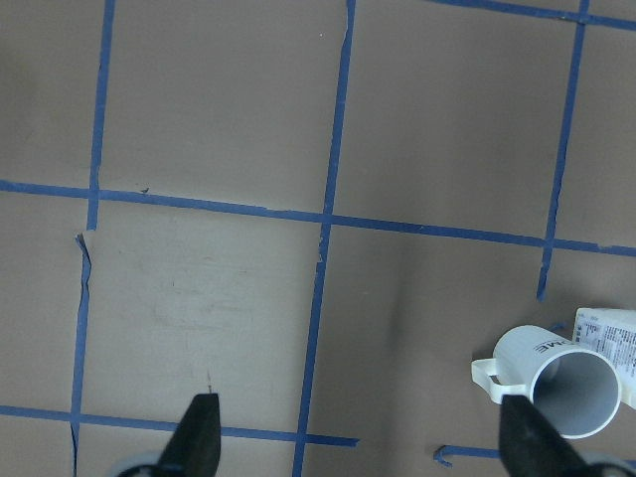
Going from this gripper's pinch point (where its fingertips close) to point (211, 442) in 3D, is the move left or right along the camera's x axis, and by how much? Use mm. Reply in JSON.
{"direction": "left", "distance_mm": 44}

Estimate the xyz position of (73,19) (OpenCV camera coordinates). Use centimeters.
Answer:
(-24.6, -22.0, 45.6)

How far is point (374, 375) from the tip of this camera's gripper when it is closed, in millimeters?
350

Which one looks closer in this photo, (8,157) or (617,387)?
(617,387)

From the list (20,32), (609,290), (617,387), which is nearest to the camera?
(617,387)

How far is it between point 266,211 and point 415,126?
178 millimetres

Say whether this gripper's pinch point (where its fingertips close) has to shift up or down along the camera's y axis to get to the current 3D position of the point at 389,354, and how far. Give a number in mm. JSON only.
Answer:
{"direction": "down", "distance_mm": 65}

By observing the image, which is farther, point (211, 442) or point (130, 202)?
point (130, 202)

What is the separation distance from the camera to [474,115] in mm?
481

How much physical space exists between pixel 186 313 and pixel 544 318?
38.4 cm

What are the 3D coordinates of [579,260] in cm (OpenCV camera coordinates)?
(28.0, 2.2, 49.8)

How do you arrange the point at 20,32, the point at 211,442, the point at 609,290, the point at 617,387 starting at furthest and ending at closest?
the point at 609,290 → the point at 20,32 → the point at 617,387 → the point at 211,442

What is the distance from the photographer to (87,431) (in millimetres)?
487

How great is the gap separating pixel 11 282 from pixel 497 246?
50.8 cm

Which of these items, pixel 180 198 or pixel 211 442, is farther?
pixel 180 198

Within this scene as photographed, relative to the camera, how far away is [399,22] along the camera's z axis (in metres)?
0.471

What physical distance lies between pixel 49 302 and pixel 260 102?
30.0 centimetres

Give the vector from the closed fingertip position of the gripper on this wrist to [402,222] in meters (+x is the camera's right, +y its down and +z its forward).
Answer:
(0.074, -0.077, 0.326)

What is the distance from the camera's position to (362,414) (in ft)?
1.636

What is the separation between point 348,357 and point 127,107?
344 mm

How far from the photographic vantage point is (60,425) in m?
0.485

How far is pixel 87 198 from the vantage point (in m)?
0.470

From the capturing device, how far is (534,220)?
1.616 feet

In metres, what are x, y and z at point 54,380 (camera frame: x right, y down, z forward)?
(-0.279, 0.146, 0.481)

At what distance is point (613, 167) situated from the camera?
492 mm

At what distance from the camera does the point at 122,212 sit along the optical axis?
47.2cm

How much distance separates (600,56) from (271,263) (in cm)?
40.9
